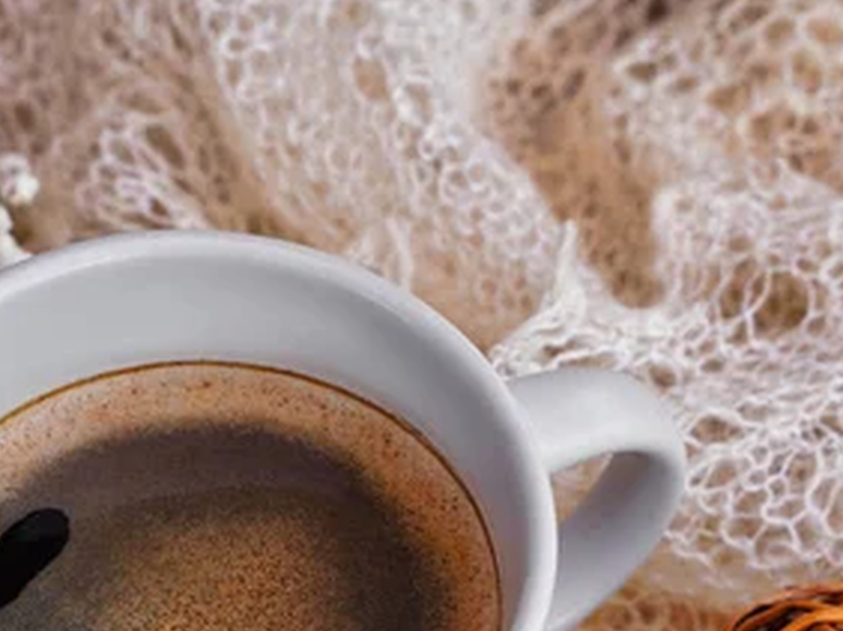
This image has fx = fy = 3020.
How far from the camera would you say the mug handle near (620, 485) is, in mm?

Roughly 370 millimetres.

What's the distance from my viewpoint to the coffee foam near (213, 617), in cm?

Roughly 36.2 centimetres.

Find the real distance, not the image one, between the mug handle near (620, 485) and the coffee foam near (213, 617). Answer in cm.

Roughly 5.2 centimetres.

